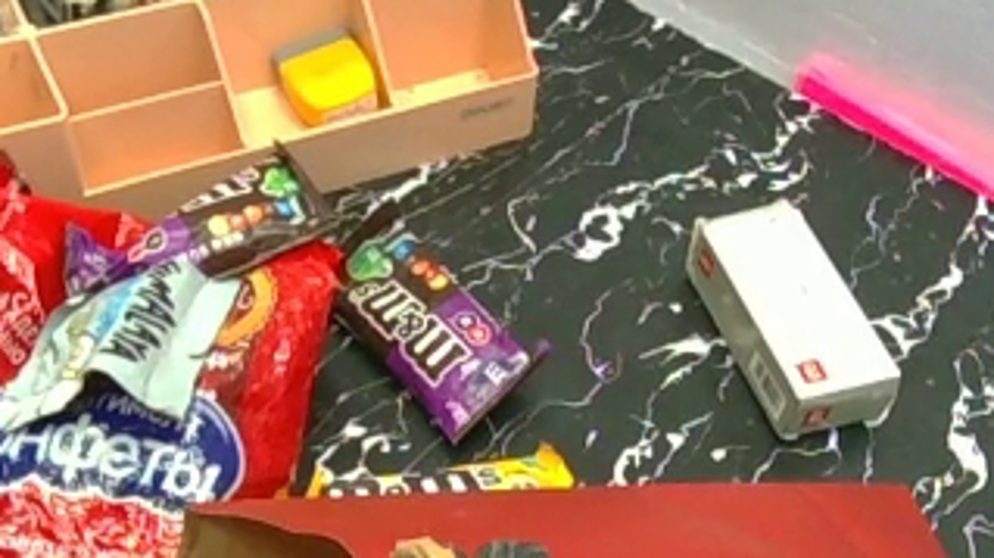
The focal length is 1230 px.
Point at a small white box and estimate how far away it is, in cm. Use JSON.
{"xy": [821, 369], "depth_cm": 55.5}
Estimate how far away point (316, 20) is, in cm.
62.7
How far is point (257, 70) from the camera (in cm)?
63.2
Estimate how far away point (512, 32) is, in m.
0.654
